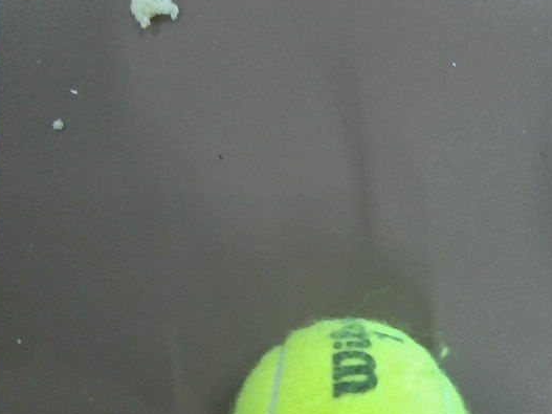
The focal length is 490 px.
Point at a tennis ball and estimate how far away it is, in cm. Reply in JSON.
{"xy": [346, 377], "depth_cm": 12.2}
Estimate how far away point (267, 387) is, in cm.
13.0
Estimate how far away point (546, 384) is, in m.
0.173
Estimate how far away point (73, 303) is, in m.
0.173
